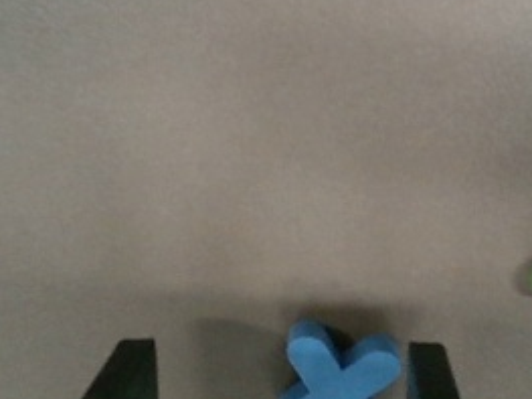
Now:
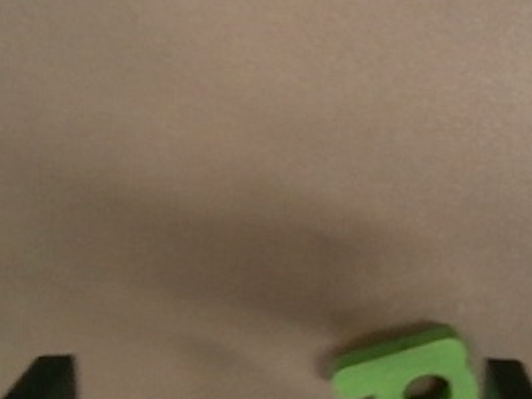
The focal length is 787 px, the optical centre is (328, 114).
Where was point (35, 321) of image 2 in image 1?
[209, 320]
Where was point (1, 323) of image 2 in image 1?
[175, 332]
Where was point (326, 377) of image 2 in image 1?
[531, 292]
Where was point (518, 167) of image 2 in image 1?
out of view
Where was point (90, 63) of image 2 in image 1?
[186, 33]
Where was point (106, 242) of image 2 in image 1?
[257, 216]
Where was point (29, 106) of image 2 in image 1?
[138, 97]
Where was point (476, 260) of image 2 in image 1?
out of view
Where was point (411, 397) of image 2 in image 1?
out of view
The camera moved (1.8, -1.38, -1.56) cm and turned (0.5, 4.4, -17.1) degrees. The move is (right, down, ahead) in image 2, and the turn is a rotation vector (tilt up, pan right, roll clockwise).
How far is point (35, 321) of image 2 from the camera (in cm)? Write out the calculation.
Match in image 1: (209, 320)
Lens distortion: small
Without the rotation = (209, 320) rotated by (-0.5, -4.4, 17.1) degrees = (89, 277)
Disparity in x = 89 - 35 = 54 px
Pixels from centre = 89 - 328 = -239 px
Depth = (focal length * move right - pixels from centre * move ahead) / disparity = (787 * 1.8 - (-239) * (-1.56)) / 54 = (1416.6 - 372.84) / 54 = 1043.76 / 54 = 19.3 cm
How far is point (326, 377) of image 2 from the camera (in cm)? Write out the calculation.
Match in image 1: (531, 292)
Lens distortion: small
Without the rotation = (531, 292) rotated by (-0.5, -4.4, 17.1) degrees = (408, 339)
Disparity in x = 408 - 326 = 82 px
Pixels from centre = 408 - 328 = 80 px
Depth = (focal length * move right - pixels from centre * move ahead) / disparity = (787 * 1.8 - 80 * (-1.56)) / 82 = (1416.6 - (-124.8)) / 82 = 1541.4 / 82 = 18.8 cm
